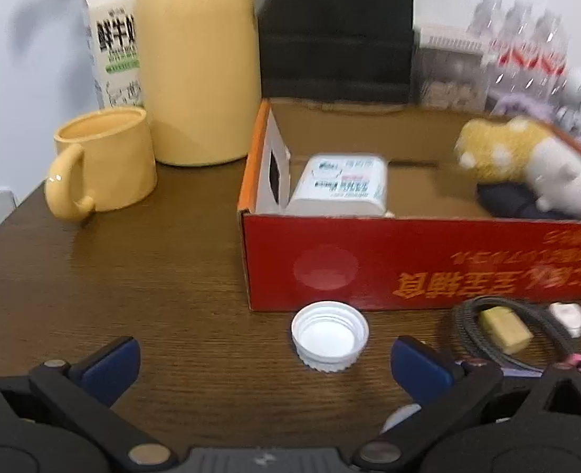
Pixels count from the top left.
camera proximity the white bottle cap near (329, 336) vs the yellow mug near (104, 164): the white bottle cap
the brown desk near (173, 270) distance to camera: 0.269 m
camera-nearest of the yellow thermos jug near (197, 48) and the small tan block near (506, 331): the small tan block
point (333, 74)-point (387, 123) closer to camera: point (387, 123)
point (21, 77) distance from lens: 0.591 m
point (356, 28) depth (from camera): 0.462 m
